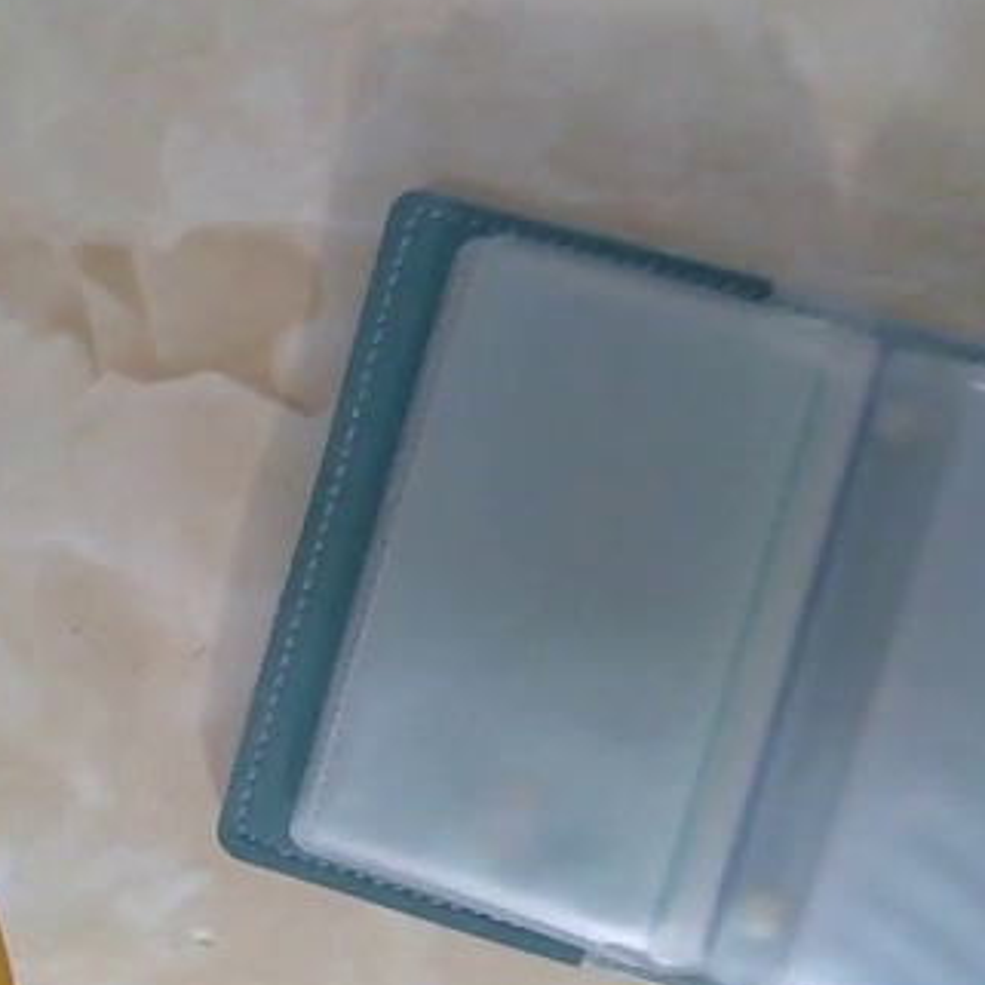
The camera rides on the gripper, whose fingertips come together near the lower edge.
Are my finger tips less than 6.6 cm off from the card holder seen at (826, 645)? no
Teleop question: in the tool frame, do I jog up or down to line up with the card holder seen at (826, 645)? down
